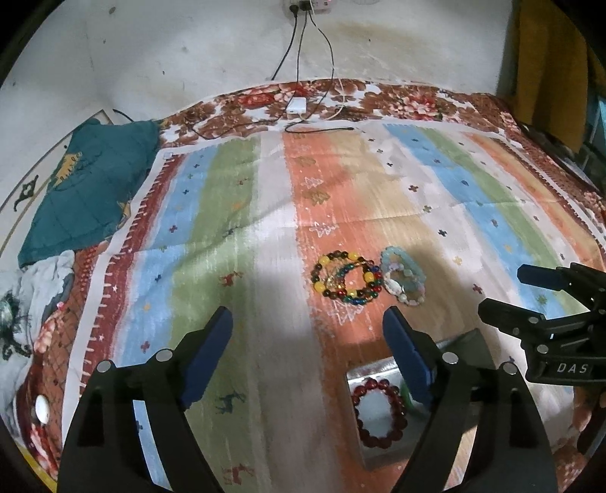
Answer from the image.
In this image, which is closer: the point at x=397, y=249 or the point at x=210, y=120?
The point at x=397, y=249, I think.
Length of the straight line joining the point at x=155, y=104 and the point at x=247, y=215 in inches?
roughly 35.0in
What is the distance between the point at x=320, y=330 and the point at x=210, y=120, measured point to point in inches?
About 31.1in, straight-line.
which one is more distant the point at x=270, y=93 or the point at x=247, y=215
The point at x=270, y=93 sits farther back.
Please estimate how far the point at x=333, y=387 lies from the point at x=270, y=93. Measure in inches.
approx 37.9in
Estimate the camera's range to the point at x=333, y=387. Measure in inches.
About 8.2in.
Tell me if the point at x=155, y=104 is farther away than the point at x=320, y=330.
Yes
